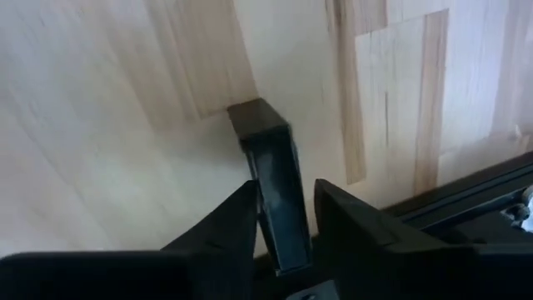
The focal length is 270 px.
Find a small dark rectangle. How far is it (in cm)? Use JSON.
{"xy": [271, 180], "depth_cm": 9.4}
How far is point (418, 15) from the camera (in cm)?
10.7
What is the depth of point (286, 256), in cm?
10.7
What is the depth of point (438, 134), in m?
0.13
